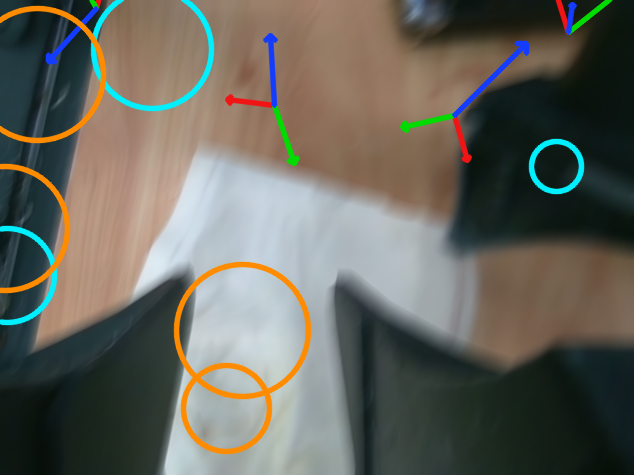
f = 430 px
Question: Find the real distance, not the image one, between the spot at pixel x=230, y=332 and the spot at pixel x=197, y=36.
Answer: around 21.9 cm

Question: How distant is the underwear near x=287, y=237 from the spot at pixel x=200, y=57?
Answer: around 15.0 cm

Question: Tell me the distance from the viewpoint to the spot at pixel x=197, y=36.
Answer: around 31.0 cm

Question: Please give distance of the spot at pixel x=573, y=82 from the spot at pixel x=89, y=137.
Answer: around 28.8 cm

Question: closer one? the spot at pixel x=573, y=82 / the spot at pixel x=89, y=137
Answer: the spot at pixel x=573, y=82

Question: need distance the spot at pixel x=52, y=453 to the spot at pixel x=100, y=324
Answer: around 4.4 cm

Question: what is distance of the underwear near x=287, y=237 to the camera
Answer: around 29.3 cm

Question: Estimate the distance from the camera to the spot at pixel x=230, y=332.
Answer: around 27.9 cm

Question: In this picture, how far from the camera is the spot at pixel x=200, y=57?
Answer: around 30.8 cm

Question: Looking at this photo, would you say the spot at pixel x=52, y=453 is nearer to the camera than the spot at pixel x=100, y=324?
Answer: yes

